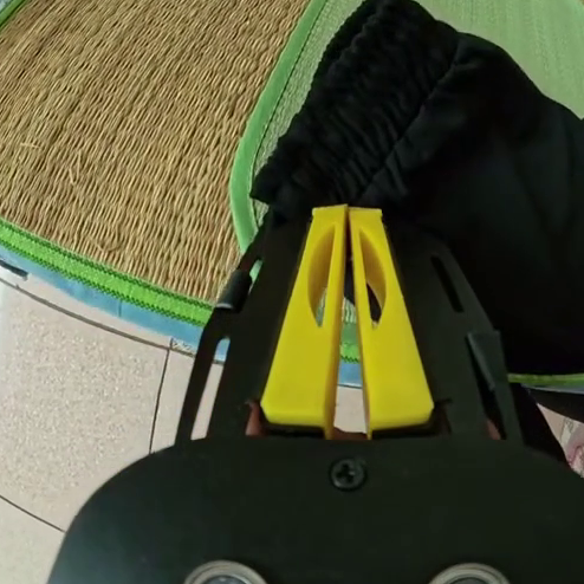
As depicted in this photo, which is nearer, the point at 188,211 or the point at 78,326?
the point at 188,211

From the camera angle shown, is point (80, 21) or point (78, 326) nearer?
point (80, 21)

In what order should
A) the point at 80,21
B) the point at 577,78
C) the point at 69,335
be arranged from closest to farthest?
the point at 80,21, the point at 577,78, the point at 69,335

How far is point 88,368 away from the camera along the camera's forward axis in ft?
3.596

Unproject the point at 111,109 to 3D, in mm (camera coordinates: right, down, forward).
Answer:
(-212, -190, 310)

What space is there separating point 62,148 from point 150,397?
3.339 feet

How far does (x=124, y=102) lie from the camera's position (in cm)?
31.3

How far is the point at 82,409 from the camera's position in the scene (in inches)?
42.81

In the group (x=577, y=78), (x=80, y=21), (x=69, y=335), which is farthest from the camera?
(x=69, y=335)

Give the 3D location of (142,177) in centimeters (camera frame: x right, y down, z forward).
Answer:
(-15.9, -11.0, 31.6)

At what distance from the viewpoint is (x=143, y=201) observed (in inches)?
12.49

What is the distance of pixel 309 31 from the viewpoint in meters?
0.354

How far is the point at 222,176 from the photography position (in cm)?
33.2

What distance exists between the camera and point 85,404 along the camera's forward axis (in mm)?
1091

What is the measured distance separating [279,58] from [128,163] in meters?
0.222

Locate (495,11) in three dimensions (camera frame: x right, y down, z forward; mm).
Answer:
(405, -564, 426)

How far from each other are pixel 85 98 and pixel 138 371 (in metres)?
1.009

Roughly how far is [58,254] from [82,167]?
9.4cm

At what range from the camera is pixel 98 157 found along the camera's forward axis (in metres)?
0.307

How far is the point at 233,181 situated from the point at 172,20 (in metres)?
0.248

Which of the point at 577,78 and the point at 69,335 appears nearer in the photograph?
the point at 577,78

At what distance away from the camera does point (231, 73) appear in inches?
13.21

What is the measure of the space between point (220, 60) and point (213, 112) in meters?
0.076
